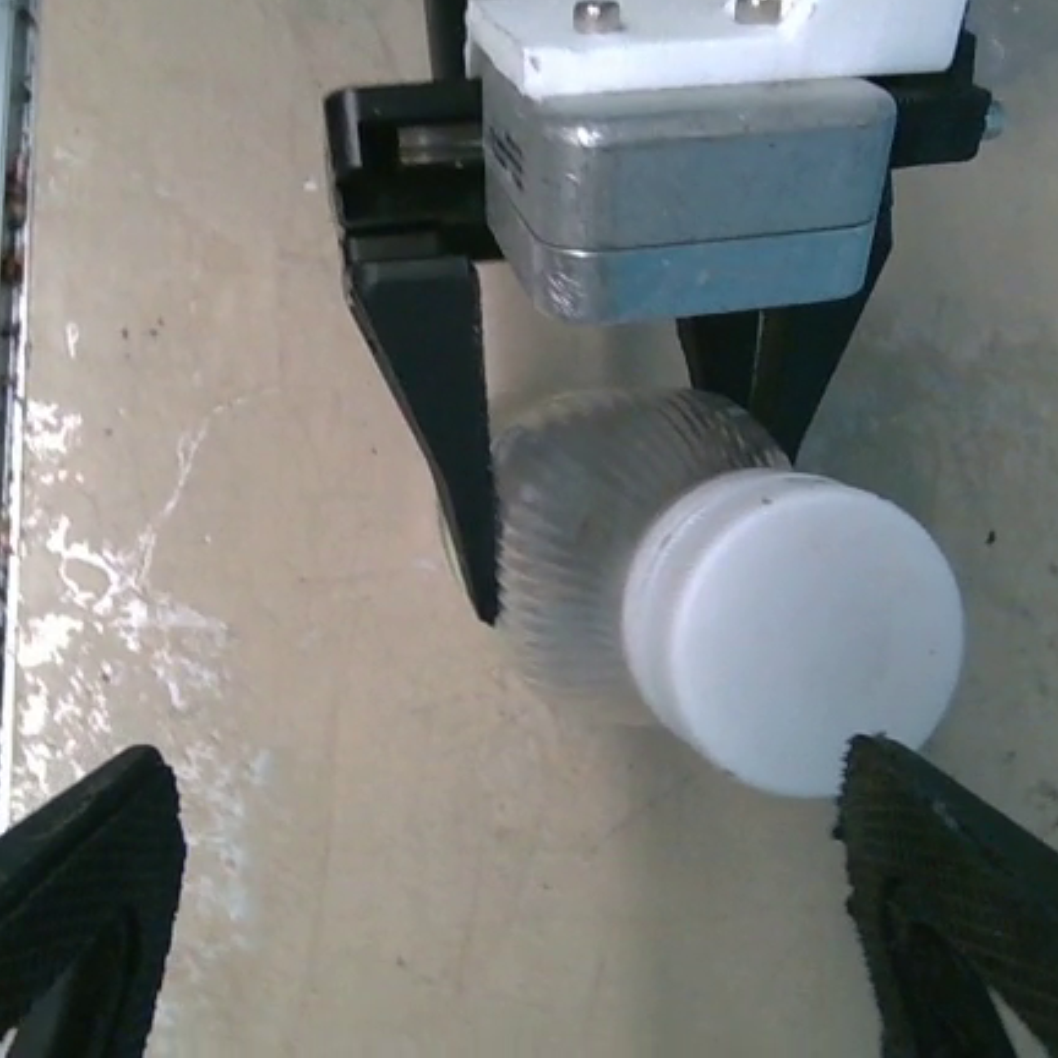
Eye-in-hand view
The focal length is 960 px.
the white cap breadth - 1.7 in
